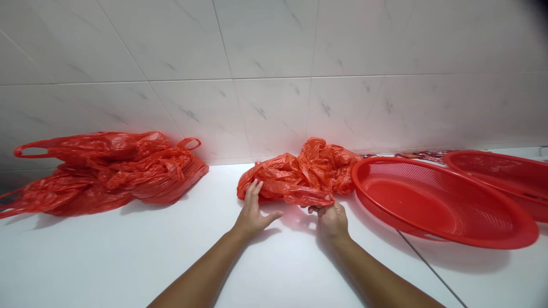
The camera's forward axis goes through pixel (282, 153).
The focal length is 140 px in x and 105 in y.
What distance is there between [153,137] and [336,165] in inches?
26.31

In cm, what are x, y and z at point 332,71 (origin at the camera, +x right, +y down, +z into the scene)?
(15.8, -34.4, 42.7)

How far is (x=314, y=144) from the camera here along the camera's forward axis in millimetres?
487

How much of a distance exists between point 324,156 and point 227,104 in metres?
0.422

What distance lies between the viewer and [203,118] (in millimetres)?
506

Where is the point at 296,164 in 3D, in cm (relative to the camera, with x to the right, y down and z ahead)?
(4.7, 4.8, 44.5)

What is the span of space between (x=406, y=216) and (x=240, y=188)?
52.2cm

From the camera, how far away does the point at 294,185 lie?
0.341 m

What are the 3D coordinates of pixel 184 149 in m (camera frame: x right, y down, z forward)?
(-0.387, -0.022, 0.534)

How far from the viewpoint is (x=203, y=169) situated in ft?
1.942

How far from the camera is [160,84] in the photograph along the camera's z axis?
1.387 feet

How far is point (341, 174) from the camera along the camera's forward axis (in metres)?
0.464

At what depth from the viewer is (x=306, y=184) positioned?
0.412 meters

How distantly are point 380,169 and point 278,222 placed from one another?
0.471 meters

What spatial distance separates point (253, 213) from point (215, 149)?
438 millimetres

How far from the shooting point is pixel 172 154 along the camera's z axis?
0.473m

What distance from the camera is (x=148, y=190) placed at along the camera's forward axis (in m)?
0.401

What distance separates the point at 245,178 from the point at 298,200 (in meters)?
0.206
